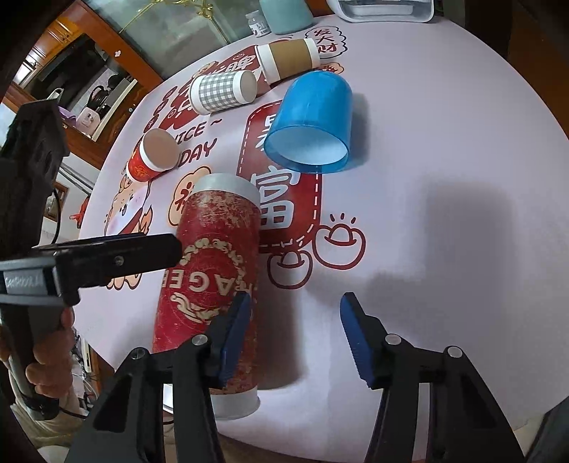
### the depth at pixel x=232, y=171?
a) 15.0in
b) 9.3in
b

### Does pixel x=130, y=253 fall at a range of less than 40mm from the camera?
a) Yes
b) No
b

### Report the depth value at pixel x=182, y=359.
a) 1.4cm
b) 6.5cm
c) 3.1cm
b

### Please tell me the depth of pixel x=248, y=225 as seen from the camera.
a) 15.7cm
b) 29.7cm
a

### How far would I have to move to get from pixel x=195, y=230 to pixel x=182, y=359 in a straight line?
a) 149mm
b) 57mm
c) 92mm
c

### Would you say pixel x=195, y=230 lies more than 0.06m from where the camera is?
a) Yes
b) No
a

